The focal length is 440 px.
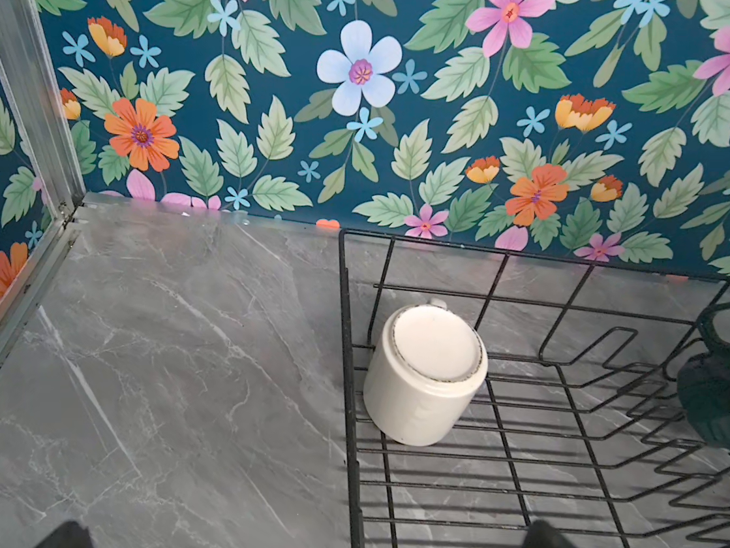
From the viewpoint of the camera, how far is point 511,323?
527 mm

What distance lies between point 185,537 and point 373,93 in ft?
1.436

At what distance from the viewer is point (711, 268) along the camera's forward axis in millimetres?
686

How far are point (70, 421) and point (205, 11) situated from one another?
1.259 feet

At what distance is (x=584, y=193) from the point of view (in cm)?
59.4

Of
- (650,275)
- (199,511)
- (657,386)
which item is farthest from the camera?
(650,275)

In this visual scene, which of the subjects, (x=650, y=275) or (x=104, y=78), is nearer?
(x=104, y=78)

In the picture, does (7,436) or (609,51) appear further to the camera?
(609,51)

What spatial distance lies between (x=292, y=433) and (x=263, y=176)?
0.309 meters

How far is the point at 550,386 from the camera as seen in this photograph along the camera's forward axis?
18.70 inches

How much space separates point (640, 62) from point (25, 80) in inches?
25.27

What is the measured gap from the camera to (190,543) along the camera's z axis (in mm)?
299

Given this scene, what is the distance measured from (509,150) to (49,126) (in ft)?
1.754

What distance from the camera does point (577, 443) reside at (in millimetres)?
436

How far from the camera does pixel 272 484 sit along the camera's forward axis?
1.118 feet

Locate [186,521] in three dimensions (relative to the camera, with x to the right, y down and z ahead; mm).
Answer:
(-136, 175, 308)

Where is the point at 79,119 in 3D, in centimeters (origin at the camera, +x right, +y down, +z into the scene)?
(-33.9, -17.0, 48.6)

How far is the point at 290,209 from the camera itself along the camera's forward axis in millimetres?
581

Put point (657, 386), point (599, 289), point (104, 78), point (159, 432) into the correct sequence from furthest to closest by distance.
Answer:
1. point (599, 289)
2. point (657, 386)
3. point (104, 78)
4. point (159, 432)

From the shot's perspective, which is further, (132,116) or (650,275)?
(650,275)

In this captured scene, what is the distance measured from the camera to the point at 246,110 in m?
0.495

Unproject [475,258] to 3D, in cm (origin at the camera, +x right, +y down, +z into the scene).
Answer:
(13.9, -1.7, 59.3)

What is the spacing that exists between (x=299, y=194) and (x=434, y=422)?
332 millimetres
